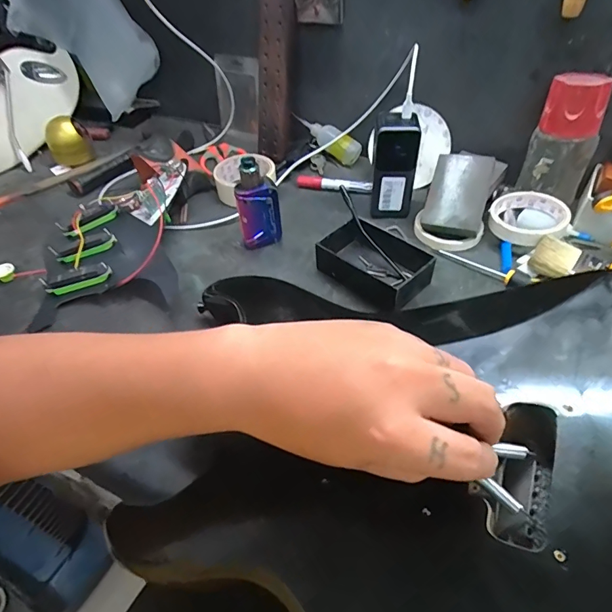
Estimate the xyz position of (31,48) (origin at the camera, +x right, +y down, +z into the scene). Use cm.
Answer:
(-46.3, -43.4, 72.3)

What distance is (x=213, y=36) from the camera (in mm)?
797

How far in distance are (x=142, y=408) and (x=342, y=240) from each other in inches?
14.29

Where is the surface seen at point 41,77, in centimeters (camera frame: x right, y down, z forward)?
(-47.0, -40.7, 76.3)

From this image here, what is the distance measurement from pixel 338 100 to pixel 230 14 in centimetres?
32.3

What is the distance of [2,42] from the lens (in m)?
0.69

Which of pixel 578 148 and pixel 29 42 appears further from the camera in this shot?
pixel 29 42

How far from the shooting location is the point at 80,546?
3.329ft

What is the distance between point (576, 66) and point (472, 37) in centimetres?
13.1

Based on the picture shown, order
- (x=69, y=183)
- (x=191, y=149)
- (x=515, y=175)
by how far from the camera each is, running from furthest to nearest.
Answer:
(x=191, y=149), (x=69, y=183), (x=515, y=175)

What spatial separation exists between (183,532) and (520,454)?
0.797 feet

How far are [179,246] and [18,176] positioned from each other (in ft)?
1.20

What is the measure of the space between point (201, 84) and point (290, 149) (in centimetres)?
30.4

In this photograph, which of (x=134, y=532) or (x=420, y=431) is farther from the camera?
(x=134, y=532)

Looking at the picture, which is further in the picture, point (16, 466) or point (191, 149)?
point (191, 149)

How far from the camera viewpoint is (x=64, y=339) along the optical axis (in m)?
0.29

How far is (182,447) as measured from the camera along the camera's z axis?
40.4 centimetres

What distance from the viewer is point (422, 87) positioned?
575 millimetres

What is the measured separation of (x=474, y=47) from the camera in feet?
1.75

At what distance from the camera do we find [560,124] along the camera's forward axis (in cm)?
51.1

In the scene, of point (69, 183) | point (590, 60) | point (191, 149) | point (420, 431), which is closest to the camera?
point (420, 431)

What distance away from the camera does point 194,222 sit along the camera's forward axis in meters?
0.61

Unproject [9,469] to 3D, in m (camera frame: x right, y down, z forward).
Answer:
(-0.199, 0.110, 0.290)
